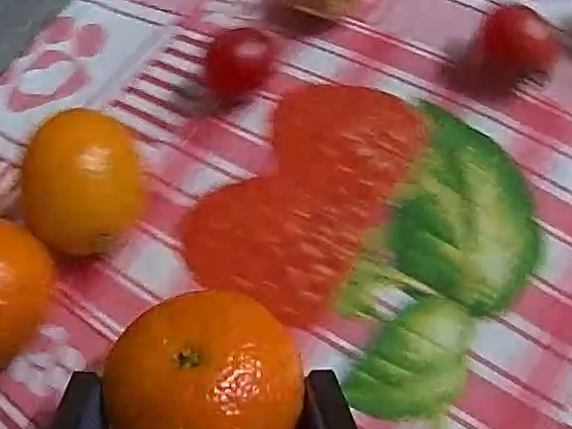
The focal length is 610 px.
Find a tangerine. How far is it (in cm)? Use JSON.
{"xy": [206, 388], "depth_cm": 10.2}
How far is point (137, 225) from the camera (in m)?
0.161
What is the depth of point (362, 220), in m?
0.146
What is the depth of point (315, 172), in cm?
15.6
